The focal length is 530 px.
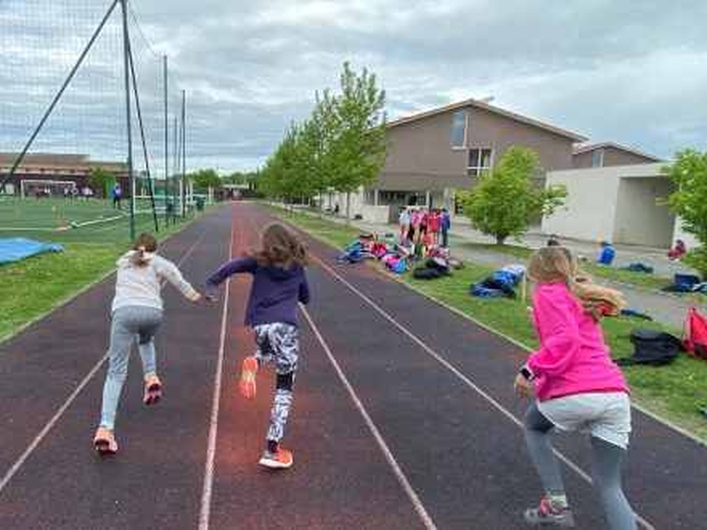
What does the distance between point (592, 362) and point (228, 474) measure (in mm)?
2297

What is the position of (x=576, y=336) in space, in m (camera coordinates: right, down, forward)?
(1.09, 0.36, 2.88)

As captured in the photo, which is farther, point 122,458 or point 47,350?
point 47,350

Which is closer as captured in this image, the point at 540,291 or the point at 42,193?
the point at 540,291

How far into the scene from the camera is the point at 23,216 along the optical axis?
80.1 ft

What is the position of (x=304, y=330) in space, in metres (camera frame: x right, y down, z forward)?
(-0.71, 0.90, 7.37)

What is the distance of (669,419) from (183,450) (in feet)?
13.9

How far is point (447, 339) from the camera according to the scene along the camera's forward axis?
24.5 feet

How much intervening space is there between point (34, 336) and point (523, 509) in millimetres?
5570

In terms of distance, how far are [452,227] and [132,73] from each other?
25841mm

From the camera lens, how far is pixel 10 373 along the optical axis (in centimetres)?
481

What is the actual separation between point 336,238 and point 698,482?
768 inches

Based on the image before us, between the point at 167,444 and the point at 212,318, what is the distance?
384 cm

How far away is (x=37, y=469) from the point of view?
3272 mm

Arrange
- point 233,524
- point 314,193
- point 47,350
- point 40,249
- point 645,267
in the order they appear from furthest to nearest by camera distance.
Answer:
point 314,193 → point 645,267 → point 40,249 → point 47,350 → point 233,524

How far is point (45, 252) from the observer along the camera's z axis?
12.1 m

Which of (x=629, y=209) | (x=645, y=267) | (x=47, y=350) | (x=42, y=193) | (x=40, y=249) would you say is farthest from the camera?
(x=42, y=193)

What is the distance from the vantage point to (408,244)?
1698cm

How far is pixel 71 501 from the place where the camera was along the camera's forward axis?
2977mm

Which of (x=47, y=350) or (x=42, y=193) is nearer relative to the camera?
(x=47, y=350)

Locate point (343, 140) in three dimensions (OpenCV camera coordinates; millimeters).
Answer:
(-691, -6613, 28392)

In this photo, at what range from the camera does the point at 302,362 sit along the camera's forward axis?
5.98 metres

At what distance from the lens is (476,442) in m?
4.38
